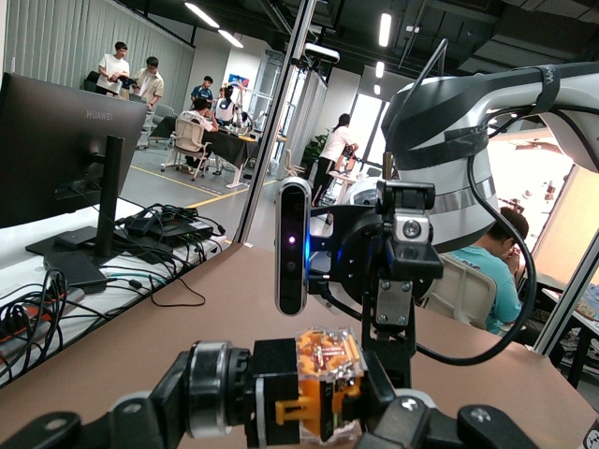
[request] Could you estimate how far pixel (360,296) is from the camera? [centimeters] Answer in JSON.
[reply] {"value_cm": 33.2}
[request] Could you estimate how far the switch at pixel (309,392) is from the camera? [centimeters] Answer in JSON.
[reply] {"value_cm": 12.2}
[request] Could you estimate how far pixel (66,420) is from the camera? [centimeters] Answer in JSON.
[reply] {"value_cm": 10.4}
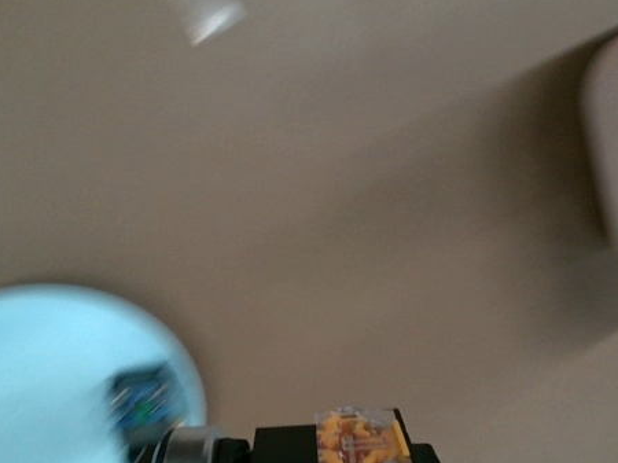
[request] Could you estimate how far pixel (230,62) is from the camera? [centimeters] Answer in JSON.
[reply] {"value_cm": 33.3}
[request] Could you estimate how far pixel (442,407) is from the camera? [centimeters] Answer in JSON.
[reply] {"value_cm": 42.9}
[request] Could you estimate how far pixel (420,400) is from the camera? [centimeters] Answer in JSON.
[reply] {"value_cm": 42.0}
